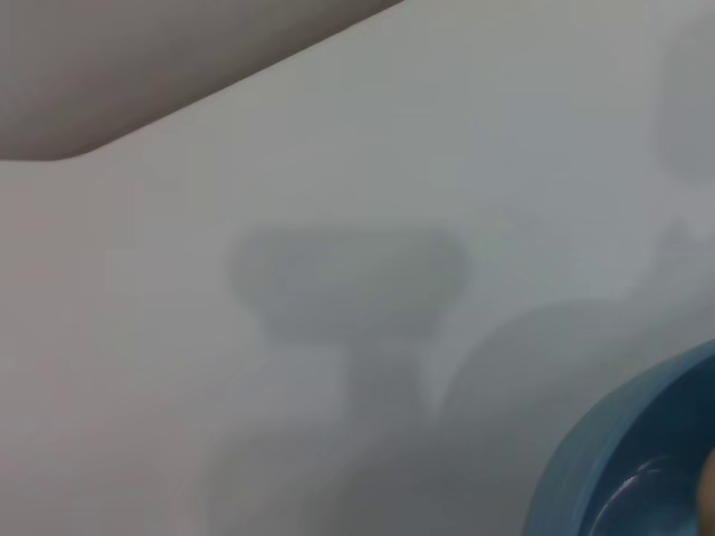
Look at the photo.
Work out how far the surface at (242, 366) is from the camera's viewpoint. Measure in cm.
=> Close to 30.1 centimetres.
I'd like the distance from the camera to the surface at (506, 95). Measure in cm.
=> Depth: 34.8 centimetres.
How much is the distance from the surface at (242, 366) to the surface at (150, 145) (cm)?
=> 13.0 centimetres or so.
